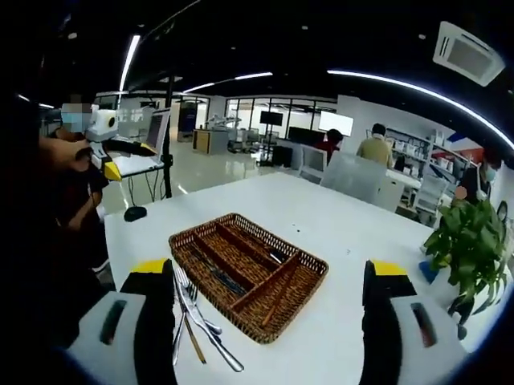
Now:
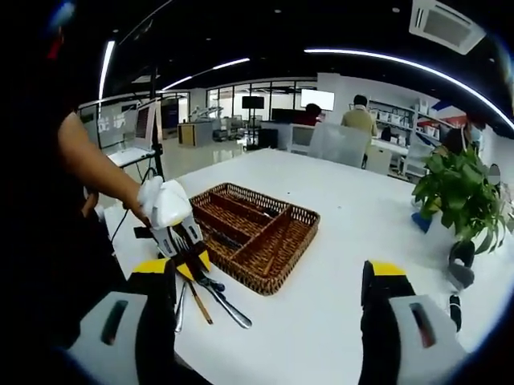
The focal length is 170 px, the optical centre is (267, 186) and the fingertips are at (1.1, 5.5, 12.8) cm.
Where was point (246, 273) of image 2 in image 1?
[245, 324]
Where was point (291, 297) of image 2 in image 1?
[289, 348]
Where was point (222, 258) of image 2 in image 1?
[221, 305]
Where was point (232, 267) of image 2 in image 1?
[232, 315]
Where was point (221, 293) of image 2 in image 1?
[217, 336]
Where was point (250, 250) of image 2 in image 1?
[252, 297]
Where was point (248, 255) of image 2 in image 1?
[249, 301]
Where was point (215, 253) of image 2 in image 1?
[215, 298]
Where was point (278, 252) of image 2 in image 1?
[280, 300]
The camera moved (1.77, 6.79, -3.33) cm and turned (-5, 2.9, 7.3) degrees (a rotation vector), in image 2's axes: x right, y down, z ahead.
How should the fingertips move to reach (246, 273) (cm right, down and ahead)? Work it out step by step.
Same point in image 1: (245, 324)
Lens distortion: too large to triangulate
Depth by eye ≈ 26.8 cm
Right of the camera ≈ -3.7 cm
Down from the camera ≈ 15.2 cm
From the fingertips = (right, down, depth) - fingertips = (-3.7, 15.2, 26.8) - (1.1, 5.5, 12.8) = (-4.8, 9.7, 14.0) cm
Between the fingers? no
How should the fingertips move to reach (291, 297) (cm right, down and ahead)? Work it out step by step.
Same point in image 1: (289, 348)
Lens distortion: too large to triangulate
Depth by eye ≈ 26.2 cm
Right of the camera ≈ 4.4 cm
Down from the camera ≈ 20.6 cm
From the fingertips = (right, down, depth) - fingertips = (4.4, 20.6, 26.2) - (1.1, 5.5, 12.8) = (3.3, 15.1, 13.4) cm
Between the fingers? no
